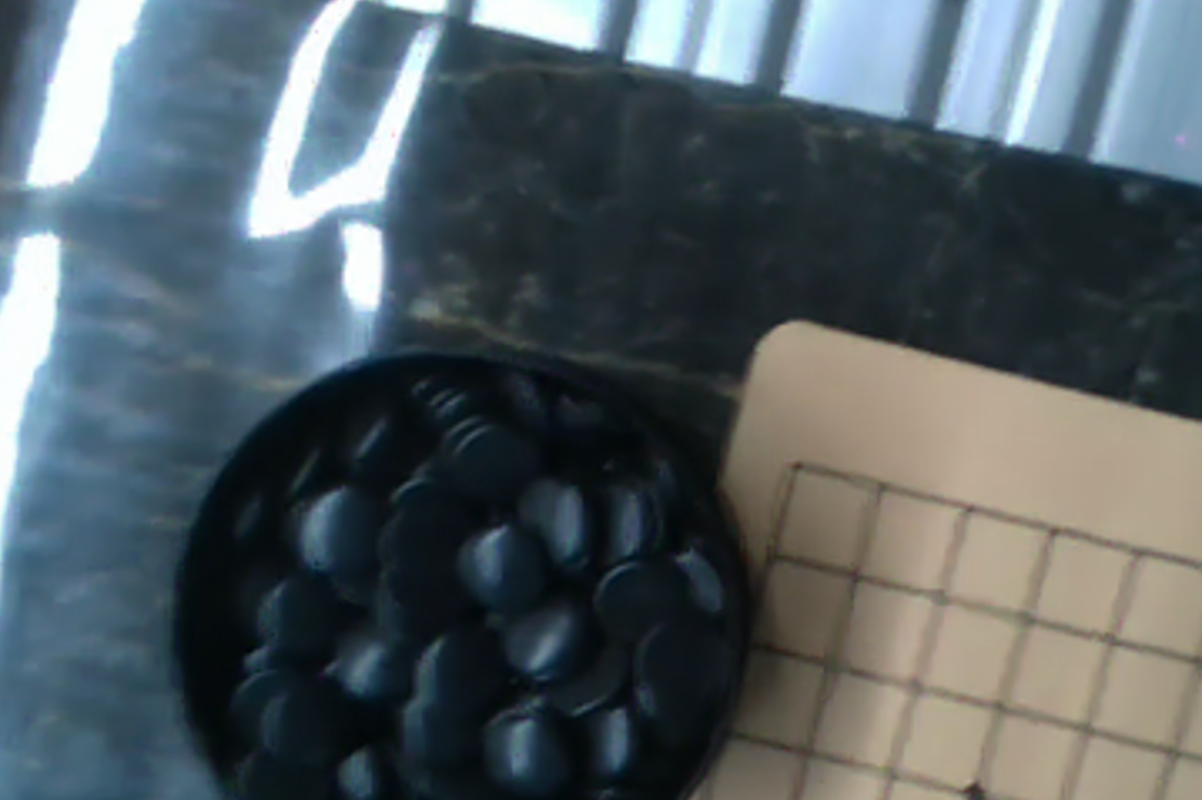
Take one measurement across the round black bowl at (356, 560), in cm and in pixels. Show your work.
Physical span ≈ 12.8 cm
Opposite edges: (179, 589), (737, 682)
Span in pixels = √((737 − 179)² + (682 − 589)²) = 566 px
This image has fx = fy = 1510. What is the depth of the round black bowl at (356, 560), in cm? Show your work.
Distance from the camera = focal length × physical span / span in pixels = 1510 × 12.8 / 566 = 34.1 cm
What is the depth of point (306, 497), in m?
0.348
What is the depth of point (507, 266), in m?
0.384
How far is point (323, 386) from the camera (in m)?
0.335
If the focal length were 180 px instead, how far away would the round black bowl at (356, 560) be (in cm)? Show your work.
Distance from the camera = focal length × physical span / span in pixels = 180 × 12.8 / 566 = 4.1 cm
